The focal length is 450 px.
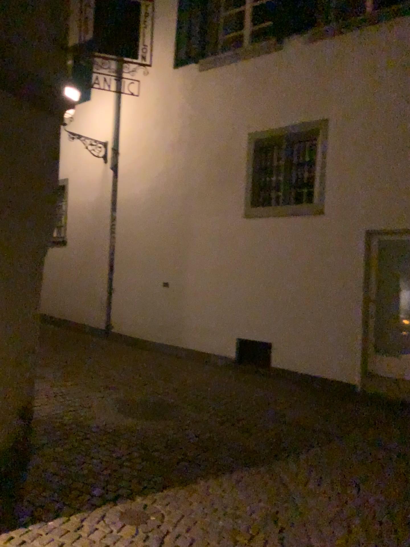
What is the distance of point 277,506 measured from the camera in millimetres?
3209

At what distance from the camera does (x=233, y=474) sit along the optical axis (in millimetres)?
3637

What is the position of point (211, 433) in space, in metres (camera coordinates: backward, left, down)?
(-4.47, -0.07, 1.64)

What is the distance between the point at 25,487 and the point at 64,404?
68.8 inches

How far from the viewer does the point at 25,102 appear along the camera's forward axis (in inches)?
131

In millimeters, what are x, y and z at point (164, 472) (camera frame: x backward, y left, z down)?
(-3576, 315, 1620)

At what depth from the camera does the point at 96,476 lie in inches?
134

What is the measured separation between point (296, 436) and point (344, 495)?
3.78ft

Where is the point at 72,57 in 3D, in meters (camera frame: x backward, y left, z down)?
(-3.82, 1.11, -1.77)

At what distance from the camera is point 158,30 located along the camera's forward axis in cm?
424

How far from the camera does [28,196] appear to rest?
3.42 metres

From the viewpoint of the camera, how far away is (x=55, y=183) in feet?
12.2

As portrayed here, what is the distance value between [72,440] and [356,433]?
2.82 m

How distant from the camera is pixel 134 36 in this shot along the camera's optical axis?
391cm

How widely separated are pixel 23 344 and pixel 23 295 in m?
0.37

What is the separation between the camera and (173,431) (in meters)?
4.44
